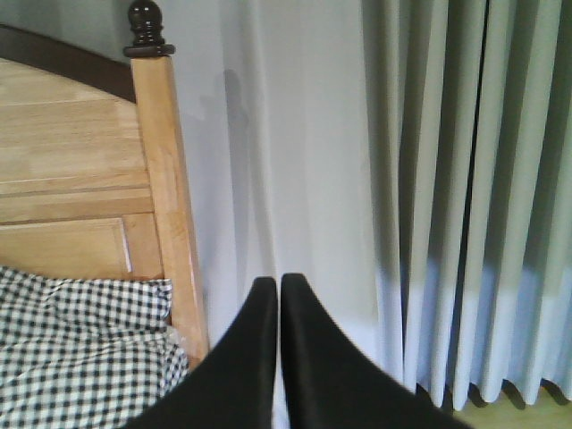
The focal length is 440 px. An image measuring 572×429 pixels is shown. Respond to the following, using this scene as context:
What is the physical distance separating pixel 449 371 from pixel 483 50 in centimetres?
88.3

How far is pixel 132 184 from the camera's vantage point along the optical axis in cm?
87.3

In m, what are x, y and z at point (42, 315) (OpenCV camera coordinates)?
(-0.443, 0.228, 0.841)

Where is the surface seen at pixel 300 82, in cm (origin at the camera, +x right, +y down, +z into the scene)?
(5.0, -24.1, 95.0)

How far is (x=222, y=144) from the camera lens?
3.273 feet

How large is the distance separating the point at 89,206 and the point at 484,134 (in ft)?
2.901

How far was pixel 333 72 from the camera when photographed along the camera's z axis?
93.8cm

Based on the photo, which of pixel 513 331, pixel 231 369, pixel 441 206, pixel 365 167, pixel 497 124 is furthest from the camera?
pixel 513 331

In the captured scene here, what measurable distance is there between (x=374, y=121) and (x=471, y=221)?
0.353 meters

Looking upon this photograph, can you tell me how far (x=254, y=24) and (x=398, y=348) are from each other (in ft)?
2.979

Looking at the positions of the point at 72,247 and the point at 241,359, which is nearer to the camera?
the point at 241,359

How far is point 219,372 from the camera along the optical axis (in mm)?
74

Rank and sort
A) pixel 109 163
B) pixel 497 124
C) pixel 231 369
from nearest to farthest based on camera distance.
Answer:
pixel 231 369, pixel 109 163, pixel 497 124

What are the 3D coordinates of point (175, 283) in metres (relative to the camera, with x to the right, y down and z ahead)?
(-0.212, 0.185, 0.926)

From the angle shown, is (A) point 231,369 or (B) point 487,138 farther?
(B) point 487,138

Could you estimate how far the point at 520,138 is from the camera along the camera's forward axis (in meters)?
1.068

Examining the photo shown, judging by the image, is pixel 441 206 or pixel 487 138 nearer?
pixel 487 138

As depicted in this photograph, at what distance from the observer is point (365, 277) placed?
1031 millimetres

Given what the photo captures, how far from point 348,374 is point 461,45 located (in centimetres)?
108.1

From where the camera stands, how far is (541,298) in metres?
1.198

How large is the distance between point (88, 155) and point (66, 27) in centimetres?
29.0

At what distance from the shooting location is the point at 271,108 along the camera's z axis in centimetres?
92.5

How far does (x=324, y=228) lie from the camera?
3.340 feet
